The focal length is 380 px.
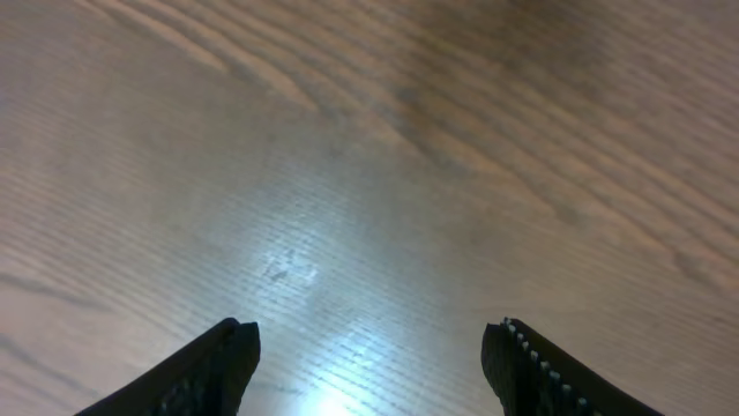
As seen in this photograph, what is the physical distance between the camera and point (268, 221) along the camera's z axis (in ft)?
0.80

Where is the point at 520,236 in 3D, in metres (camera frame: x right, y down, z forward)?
(0.094, 0.017, 0.237)

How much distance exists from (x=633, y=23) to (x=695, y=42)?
0.04m

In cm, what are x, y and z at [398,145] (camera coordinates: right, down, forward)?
(1.6, -3.9, 23.2)

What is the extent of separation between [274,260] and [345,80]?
4.87 inches

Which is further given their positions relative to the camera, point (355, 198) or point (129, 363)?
point (129, 363)

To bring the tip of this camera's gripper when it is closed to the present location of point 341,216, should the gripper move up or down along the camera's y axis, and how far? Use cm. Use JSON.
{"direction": "up", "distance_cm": 2.9}

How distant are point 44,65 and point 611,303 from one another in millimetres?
392

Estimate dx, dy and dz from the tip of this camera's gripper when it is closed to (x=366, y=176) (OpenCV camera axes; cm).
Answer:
(-0.3, -5.4, 14.0)

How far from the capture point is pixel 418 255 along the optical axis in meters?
0.24

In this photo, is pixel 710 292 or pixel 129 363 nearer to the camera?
pixel 710 292

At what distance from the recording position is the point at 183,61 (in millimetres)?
230

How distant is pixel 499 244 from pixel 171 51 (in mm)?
237

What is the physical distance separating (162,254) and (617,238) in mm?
297

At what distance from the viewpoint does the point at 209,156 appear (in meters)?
0.24

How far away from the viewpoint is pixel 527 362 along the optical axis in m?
0.08

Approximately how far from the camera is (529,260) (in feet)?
0.79

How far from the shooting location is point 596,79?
0.723 ft

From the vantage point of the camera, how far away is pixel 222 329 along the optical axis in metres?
0.09

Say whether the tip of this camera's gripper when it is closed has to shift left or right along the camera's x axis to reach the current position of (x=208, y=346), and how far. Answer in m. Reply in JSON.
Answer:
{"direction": "left", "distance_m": 0.033}

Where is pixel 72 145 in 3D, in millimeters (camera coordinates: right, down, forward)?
(-195, -41, 241)

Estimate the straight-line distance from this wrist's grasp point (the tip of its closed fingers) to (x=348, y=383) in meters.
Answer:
0.19

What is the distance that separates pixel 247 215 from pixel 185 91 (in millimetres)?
86

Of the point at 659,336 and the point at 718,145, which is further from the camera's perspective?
the point at 659,336

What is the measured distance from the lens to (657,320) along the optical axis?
24.2cm
